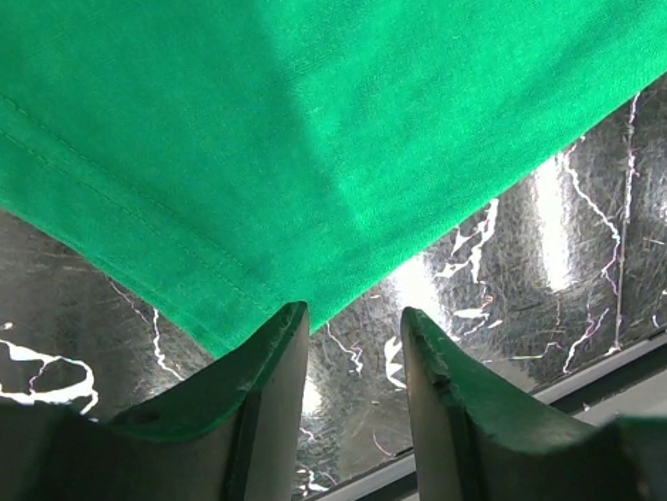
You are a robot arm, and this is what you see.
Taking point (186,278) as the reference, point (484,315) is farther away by 6.3 cm.
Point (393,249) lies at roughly 17.2 cm from the camera.
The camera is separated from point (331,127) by 14.3 cm.
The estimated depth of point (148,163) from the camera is 13.5 cm.
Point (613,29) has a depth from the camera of 14.8 cm.
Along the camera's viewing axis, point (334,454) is 24.8 cm out.
